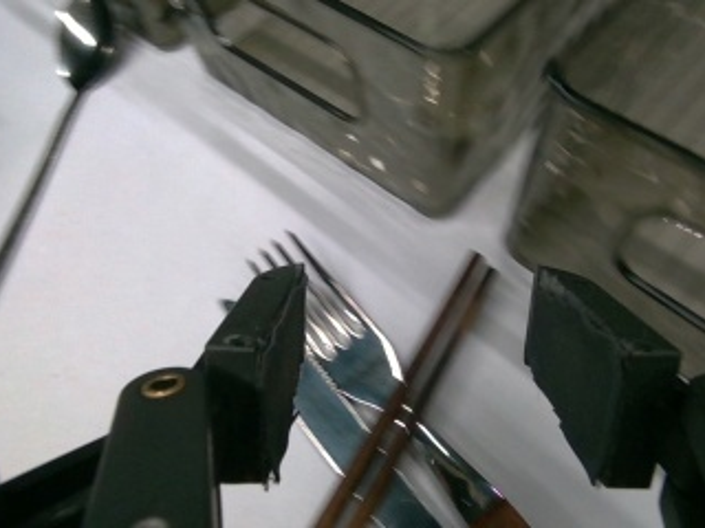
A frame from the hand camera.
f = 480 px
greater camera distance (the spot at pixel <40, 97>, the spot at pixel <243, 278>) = spot at pixel <40, 97>
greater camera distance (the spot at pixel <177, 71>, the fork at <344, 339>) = spot at pixel <177, 71>
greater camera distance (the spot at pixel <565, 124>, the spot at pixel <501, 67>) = spot at pixel <501, 67>
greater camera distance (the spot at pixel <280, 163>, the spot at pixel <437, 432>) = spot at pixel <280, 163>
